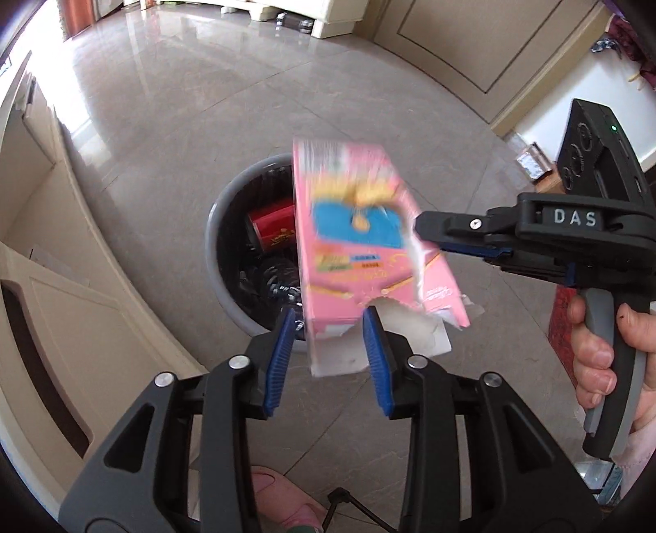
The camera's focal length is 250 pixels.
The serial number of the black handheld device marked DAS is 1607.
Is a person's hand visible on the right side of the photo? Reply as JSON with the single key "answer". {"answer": "yes"}
which is deeper the polished tile floor at <205, 103> or the grey trash bin at <217, 263> The polished tile floor.
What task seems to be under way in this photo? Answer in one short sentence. Someone seems to be using a gripper to drop a torn pink carton into a bin.
From the camera, how far is the surface at <508, 123>, in cm? Somewhere near 83.2 cm.
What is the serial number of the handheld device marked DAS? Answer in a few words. Serial number 1607
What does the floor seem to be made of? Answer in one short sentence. The floor seems to be made of smooth grey tiles.
Figure out whether the surface at <404, 443> or the torn pink carton at <353, 242> is nearer the camera. The torn pink carton at <353, 242>, I think.
